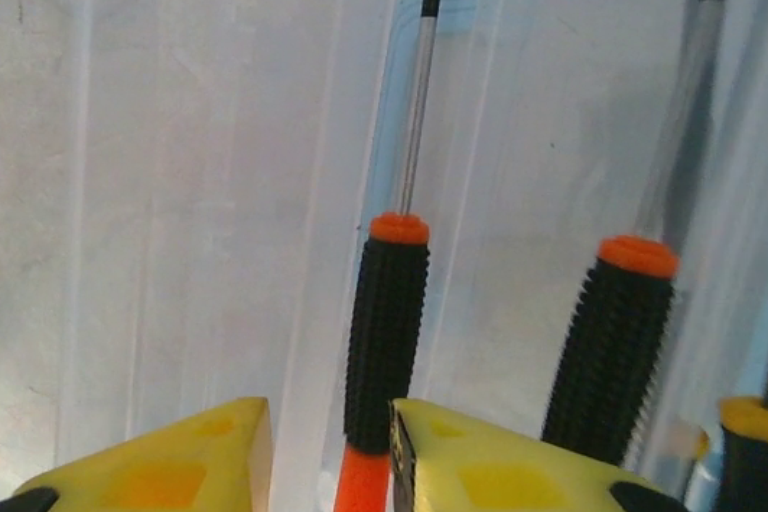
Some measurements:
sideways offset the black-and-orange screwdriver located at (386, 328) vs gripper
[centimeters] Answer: The lateral offset of the black-and-orange screwdriver located at (386, 328) from the gripper fingertips is 1.1 cm right.
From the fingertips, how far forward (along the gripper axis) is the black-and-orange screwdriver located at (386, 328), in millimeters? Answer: Moving straight along its axis, the tool tip reaches the level of the black-and-orange screwdriver located at (386, 328) after 18 mm.
